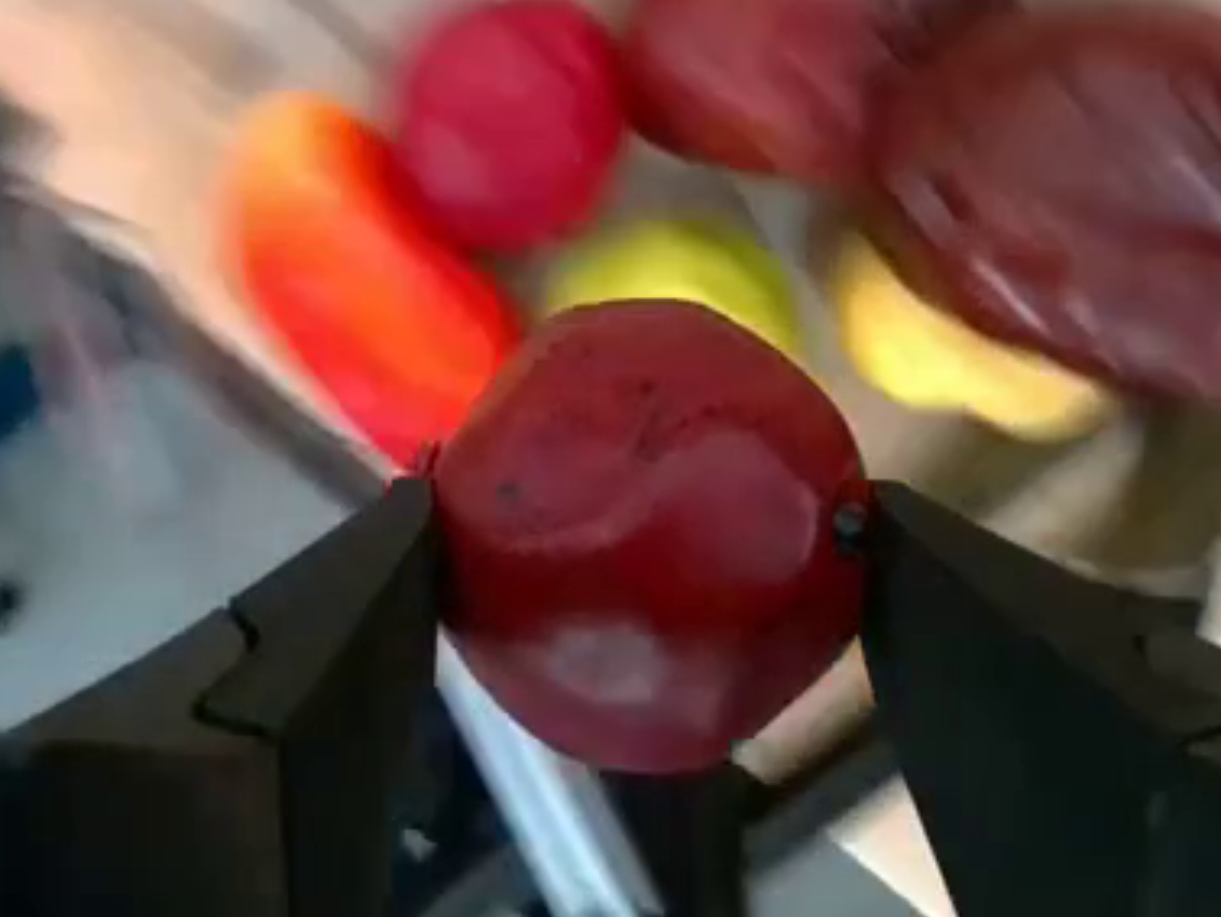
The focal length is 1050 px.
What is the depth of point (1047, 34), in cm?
18.9
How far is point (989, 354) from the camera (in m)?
0.24
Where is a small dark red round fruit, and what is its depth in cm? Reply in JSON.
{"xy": [646, 468], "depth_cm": 9.6}
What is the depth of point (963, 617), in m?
0.08
